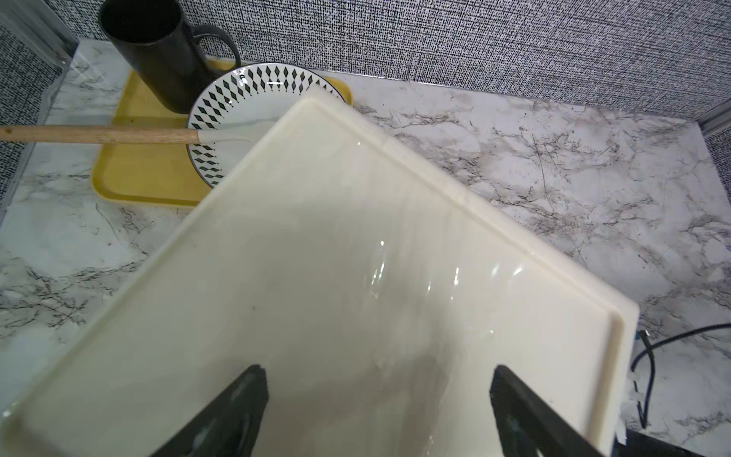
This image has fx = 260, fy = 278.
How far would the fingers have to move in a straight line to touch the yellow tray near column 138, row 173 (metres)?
0.385 metres
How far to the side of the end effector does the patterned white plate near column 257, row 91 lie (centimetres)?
left by 16.0 centimetres
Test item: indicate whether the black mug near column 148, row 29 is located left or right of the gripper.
left
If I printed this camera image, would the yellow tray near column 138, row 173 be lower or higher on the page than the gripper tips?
higher
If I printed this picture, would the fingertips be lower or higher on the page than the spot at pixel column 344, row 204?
lower
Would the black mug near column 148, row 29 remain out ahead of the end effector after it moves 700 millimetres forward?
no
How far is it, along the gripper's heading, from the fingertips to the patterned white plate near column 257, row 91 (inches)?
13.2 inches
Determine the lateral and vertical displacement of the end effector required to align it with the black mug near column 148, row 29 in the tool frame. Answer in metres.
left by 0.266 metres; up by 0.153 metres
